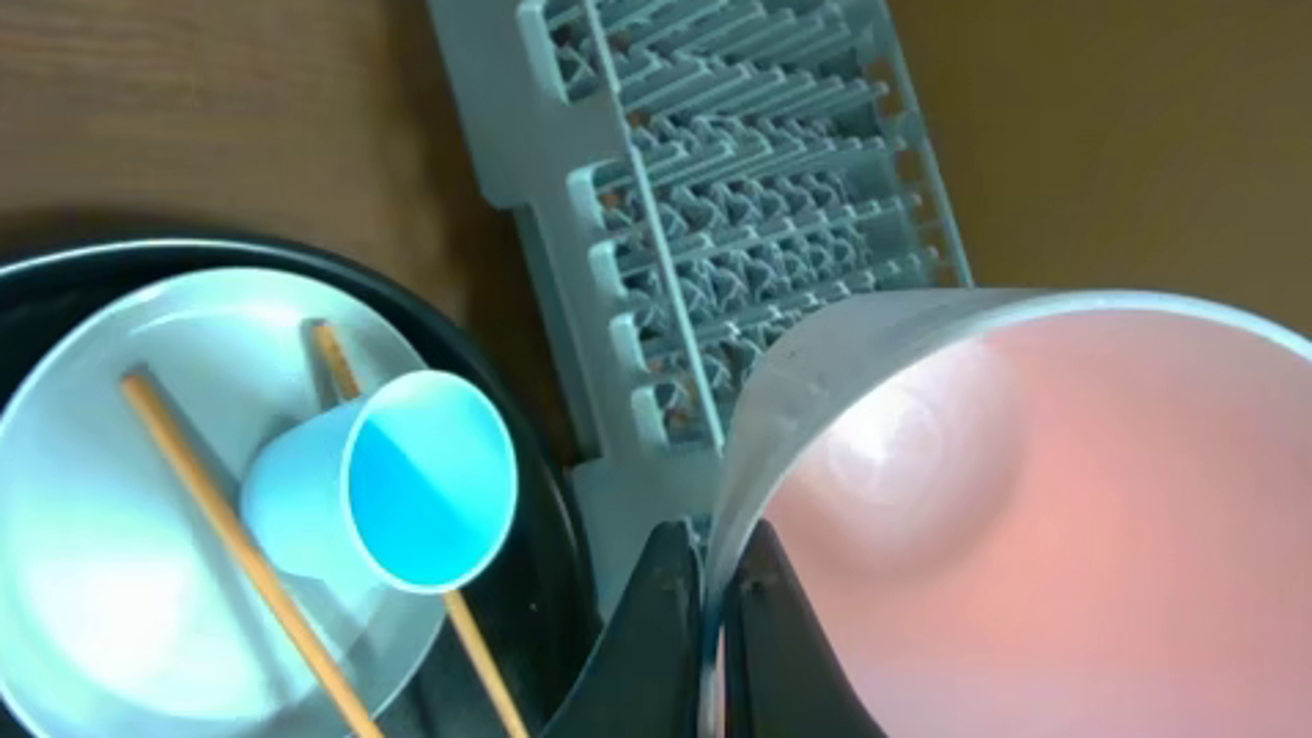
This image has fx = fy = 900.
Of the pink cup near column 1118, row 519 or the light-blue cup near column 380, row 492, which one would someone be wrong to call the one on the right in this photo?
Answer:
The light-blue cup
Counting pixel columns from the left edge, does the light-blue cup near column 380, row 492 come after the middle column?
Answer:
No
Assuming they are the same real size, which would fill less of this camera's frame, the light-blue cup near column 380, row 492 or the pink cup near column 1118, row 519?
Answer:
The light-blue cup
